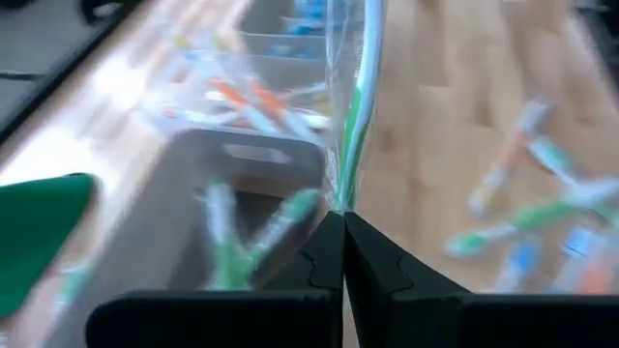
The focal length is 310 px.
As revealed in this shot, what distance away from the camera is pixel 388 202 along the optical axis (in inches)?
12.11

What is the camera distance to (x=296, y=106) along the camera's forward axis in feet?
1.12

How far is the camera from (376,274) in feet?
0.21

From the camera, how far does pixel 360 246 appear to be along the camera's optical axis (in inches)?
3.05

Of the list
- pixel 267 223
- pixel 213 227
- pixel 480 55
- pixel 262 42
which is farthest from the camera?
pixel 480 55

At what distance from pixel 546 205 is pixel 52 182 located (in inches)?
19.38

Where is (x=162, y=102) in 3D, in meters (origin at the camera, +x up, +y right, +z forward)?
(0.100, -0.202, 0.422)

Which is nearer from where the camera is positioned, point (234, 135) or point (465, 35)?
point (234, 135)

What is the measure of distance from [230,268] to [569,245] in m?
0.29

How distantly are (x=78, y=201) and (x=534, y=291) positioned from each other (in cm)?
43.5

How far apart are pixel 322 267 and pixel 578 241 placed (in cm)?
30.0

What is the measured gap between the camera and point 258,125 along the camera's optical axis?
32.0cm

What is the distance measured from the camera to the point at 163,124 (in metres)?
0.40

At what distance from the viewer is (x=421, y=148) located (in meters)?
0.34

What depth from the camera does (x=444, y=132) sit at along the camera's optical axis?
13.90 inches

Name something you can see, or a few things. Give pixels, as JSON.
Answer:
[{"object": "green toothbrush", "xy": [353, 106]}]

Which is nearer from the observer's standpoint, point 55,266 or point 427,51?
point 55,266

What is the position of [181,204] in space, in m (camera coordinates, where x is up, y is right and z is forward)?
(-0.026, -0.124, 0.298)
